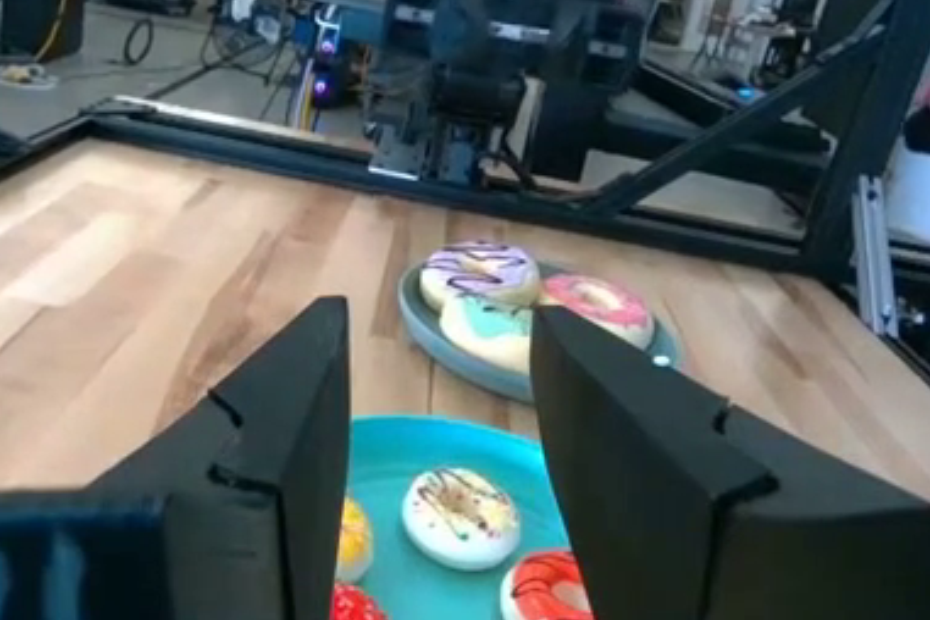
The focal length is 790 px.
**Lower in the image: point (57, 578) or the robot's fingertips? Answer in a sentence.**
In the image, point (57, 578) appears lower than the robot's fingertips.

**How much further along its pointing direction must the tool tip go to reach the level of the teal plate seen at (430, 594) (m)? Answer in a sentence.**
Depth-wise, along the approach, the teal plate seen at (430, 594) lies in front of the fingers by 0.130 m.

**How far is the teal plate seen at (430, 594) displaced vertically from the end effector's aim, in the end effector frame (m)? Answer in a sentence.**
From the hand camera's perspective, the teal plate seen at (430, 594) is offset from the gripper centerline by 0.184 m down.

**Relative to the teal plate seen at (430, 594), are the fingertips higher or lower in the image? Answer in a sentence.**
The fingertips are higher in the image.

